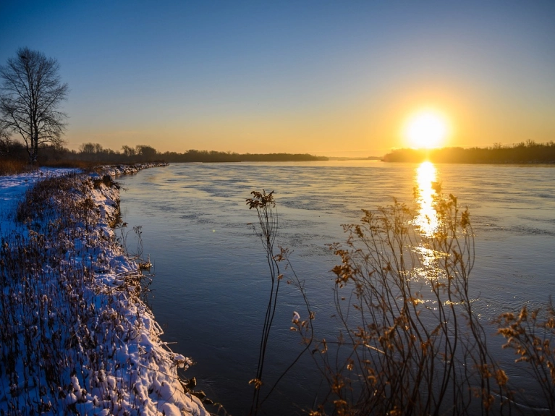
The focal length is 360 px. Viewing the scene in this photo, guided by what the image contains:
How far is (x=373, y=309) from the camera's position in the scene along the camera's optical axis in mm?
5860

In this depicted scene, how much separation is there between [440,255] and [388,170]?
4986 centimetres

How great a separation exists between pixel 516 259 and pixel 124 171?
46.9 meters

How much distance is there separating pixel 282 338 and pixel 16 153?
3874 centimetres

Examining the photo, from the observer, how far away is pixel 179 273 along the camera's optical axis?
8005 mm

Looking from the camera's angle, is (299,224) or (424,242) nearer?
(424,242)

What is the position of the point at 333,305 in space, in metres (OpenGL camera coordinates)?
(0.97, -1.70, -6.20)

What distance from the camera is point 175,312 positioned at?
20.0 feet

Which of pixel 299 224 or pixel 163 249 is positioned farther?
pixel 299 224

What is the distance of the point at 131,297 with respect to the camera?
5501 millimetres

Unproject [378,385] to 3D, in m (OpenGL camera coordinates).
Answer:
(0.87, -1.53, -3.07)

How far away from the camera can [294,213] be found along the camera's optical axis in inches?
602

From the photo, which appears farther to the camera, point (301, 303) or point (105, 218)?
point (105, 218)

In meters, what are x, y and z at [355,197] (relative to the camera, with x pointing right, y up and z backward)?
(4.36, 0.56, -19.81)

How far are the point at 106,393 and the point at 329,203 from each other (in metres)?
15.5

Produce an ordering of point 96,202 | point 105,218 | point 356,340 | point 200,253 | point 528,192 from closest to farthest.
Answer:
point 356,340
point 200,253
point 105,218
point 96,202
point 528,192

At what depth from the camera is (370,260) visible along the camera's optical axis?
7.80 metres

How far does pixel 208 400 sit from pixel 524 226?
39.4ft

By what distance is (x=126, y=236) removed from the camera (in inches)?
457

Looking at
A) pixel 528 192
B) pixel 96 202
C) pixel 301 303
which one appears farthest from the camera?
pixel 528 192

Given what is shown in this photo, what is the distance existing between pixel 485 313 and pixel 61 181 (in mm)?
17904

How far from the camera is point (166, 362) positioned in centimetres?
414

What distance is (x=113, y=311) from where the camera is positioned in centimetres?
468
